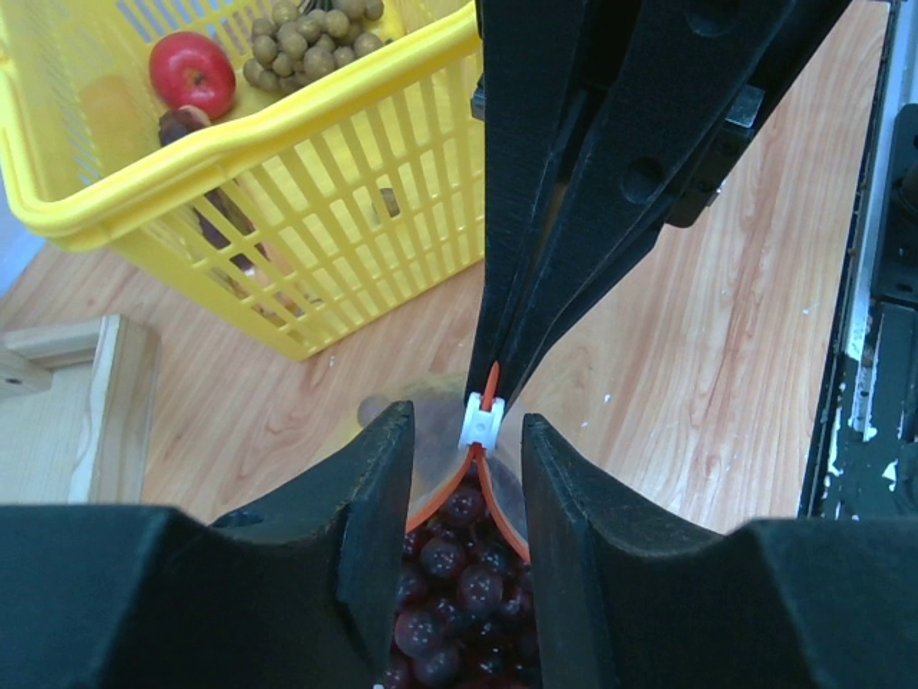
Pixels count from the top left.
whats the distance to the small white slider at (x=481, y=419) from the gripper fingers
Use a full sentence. From the fingertips, the distance to the small white slider at (x=481, y=419) comes to 0.5cm.
